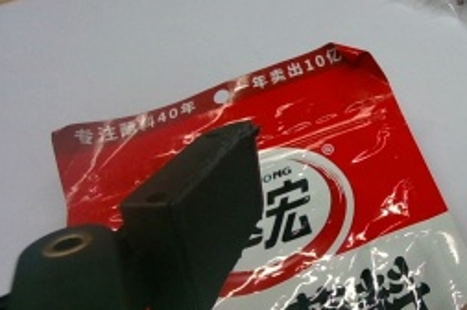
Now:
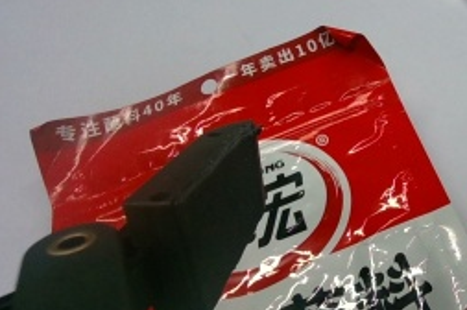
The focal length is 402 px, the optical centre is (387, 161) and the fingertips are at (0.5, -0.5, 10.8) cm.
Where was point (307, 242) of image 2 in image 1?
[311, 245]
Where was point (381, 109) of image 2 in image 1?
[383, 122]
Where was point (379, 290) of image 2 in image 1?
[380, 291]
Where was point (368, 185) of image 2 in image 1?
[370, 192]
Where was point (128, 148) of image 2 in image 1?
[142, 152]
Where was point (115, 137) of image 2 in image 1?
[130, 141]
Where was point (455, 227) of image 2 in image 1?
[452, 234]
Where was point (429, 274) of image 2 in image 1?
[426, 276]
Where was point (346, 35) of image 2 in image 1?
[352, 52]
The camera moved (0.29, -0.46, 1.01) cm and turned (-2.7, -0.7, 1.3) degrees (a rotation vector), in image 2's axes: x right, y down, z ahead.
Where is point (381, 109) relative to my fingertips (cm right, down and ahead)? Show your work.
Match in image 1: (383, 122)
Lens distortion: small
Without the rotation = (383, 122) rotated by (2.7, 0.7, -1.3) degrees = (387, 103)
Shift in x = 387 − 381 = 6 px, too small to triangulate
Estimated depth ≈ 18.0 cm
Right of the camera = (x − centre x) × depth / focal length = (381 − 387) × 18.0 / 402 = -0.3 cm
Down from the camera = (y − centre y) × depth / focal length = (109 − 161) × 18.0 / 402 = -2.3 cm
From the fingertips = (right, down, depth) − fingertips = (-0.3, -2.3, 18.0) − (0.5, -0.5, 10.8) = (-0.8, -1.8, 7.2) cm
Would the fingertips close on that exact spot? no
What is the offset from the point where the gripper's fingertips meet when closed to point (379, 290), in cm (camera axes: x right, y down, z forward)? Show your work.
Match in image 1: (380, 291)
Lens distortion: small
Without the rotation = (380, 291) rotated by (2.7, 0.7, -1.3) degrees = (388, 270)
Shift in y = 270 − 290 = -20 px
Pixels from centre = 270 − 161 = 109 px
Depth = (focal length × move down − pixels from centre × move ahead) / shift = (402 × (-0.46) − 109 × 1.01) / (-20) = (-184.92 − 110.09) / (-20) = -295.01 / (-20) = 14.8 cm
Right of the camera = (x − centre x) × depth / focal length = (379 − 387) × 14.8 / 402 = -0.3 cm
Down from the camera = (y − centre y) × depth / focal length = (290 − 161) × 14.8 / 402 = 4.7 cm
From the fingertips = (right, down, depth) − fingertips = (-0.3, 4.7, 14.8) − (0.5, -0.5, 10.8) = (-0.8, 5.2, 4.0) cm
Would the fingertips close on that exact spot? no
